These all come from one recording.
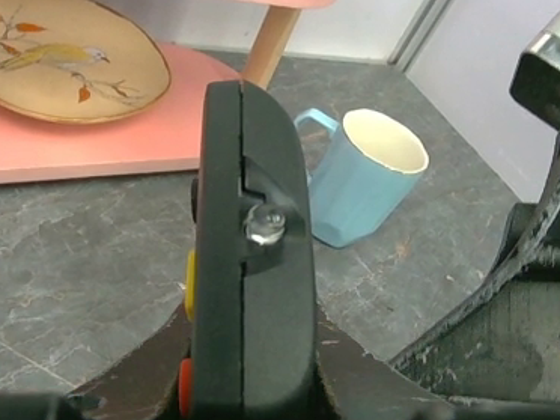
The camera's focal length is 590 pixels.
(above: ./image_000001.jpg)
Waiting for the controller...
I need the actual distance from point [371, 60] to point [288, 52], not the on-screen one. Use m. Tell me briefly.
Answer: 0.179 meters or so.
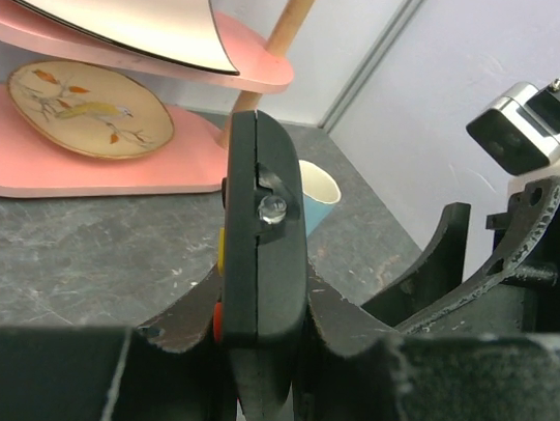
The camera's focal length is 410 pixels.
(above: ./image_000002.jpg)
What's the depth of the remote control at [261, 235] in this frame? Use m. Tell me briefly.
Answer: 0.068 meters.
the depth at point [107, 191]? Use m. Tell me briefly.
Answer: I'd estimate 0.469 meters.
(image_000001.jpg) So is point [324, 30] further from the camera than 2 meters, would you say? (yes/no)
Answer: No
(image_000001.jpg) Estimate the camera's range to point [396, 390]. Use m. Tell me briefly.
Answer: I'd say 0.074 meters.
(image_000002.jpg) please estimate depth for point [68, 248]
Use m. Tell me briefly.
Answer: It's about 0.415 meters away.
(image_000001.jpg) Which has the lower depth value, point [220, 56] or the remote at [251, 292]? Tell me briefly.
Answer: The remote at [251, 292] is the nearer one.
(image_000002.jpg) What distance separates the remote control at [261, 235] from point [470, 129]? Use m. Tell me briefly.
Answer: It comes to 0.205 meters.
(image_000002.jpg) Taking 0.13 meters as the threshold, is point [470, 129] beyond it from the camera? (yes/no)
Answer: Yes
